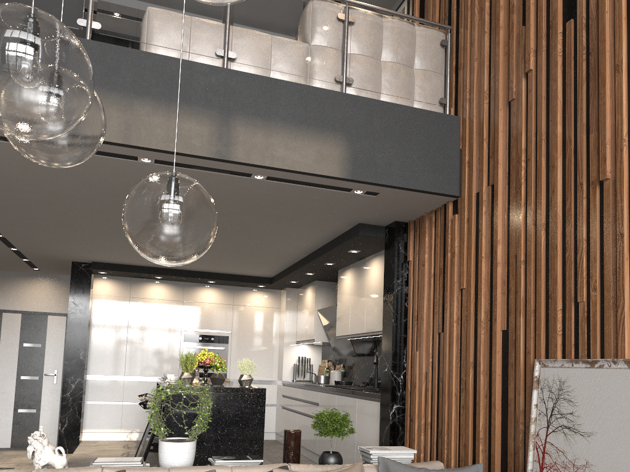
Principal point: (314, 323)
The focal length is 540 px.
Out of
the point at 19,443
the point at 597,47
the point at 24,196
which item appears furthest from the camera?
the point at 19,443

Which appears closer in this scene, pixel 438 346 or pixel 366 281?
pixel 438 346

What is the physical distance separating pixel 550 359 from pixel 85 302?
610 centimetres

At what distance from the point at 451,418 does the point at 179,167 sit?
255cm

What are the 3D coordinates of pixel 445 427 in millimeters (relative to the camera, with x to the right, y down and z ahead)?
(946, 752, 3895)

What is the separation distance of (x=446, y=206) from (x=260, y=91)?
1590 millimetres

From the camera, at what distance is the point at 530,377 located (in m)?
3.10

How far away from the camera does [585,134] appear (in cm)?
284

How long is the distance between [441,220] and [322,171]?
3.58 feet

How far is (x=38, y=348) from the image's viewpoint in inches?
323

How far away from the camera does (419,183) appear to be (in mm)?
3826

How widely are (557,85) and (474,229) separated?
1.02 m

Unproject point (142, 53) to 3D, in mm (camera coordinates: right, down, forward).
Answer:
(-1052, -1650, 3283)

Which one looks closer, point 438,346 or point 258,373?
point 438,346

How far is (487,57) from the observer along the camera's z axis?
12.2ft

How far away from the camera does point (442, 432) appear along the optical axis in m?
3.93

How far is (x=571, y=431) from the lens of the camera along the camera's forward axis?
2.72 meters

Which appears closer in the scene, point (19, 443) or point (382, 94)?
point (382, 94)

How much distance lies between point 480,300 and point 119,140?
8.14 feet

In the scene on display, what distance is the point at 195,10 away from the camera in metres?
3.48

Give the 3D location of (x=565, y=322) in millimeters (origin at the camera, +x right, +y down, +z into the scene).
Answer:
(1346, -7, 2898)

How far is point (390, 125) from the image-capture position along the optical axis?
3.79 m

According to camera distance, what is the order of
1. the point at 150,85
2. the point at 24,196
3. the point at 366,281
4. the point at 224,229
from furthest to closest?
the point at 366,281 → the point at 224,229 → the point at 24,196 → the point at 150,85
